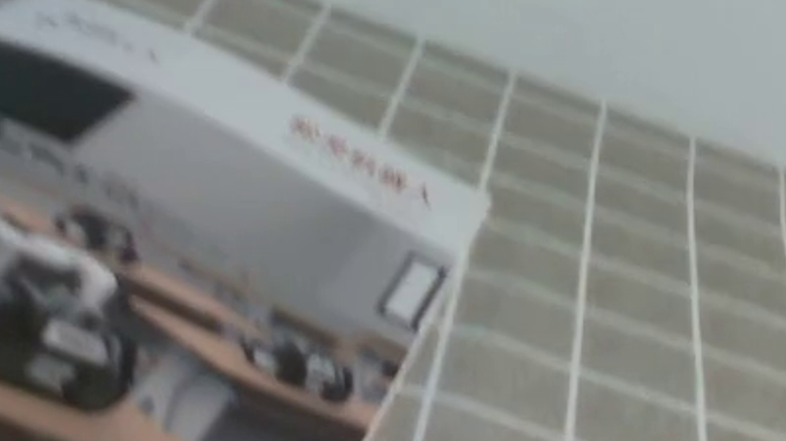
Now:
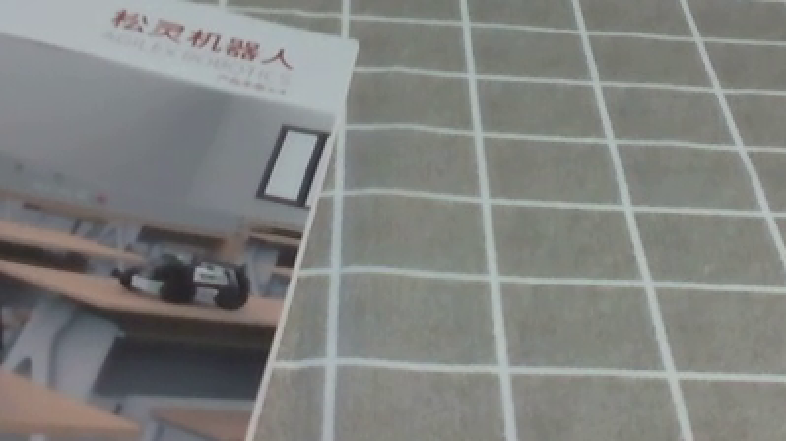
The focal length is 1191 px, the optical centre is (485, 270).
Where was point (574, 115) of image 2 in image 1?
[669, 315]
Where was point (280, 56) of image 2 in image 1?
[423, 192]
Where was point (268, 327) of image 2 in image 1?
[361, 429]
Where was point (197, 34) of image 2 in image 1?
[358, 156]
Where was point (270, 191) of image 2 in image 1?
[389, 308]
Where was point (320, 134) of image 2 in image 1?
[440, 270]
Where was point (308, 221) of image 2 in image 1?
[414, 344]
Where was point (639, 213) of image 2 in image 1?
[710, 421]
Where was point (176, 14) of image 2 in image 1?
[343, 134]
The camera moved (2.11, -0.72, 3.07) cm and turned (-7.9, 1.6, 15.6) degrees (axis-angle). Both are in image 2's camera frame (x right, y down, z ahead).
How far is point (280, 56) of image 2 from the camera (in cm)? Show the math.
In image 1: (423, 192)
Lens distortion: small
Corrected for the turn = (423, 192) rotated by (7.9, -1.6, -15.6) degrees = (347, 51)
Disparity in x = 347 - 280 = 67 px
Pixels from centre = 347 - 485 = -138 px
Depth = (focal length * move right - pixels from centre * move ahead) / disparity = (1191 * 2.11 - (-138) * 3.07) / 67 = (2513.01 - (-423.66)) / 67 = 2936.67 / 67 = 43.8 cm
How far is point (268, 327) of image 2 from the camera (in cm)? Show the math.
In image 1: (361, 429)
Lens distortion: small
Corrected for the turn = (361, 429) rotated by (7.9, -1.6, -15.6) degrees = (354, 298)
Disparity in x = 354 - 268 = 86 px
Pixels from centre = 354 - 485 = -131 px
Depth = (focal length * move right - pixels from centre * move ahead) / disparity = (1191 * 2.11 - (-131) * 3.07) / 86 = (2513.01 - (-402.17)) / 86 = 2915.18 / 86 = 33.9 cm
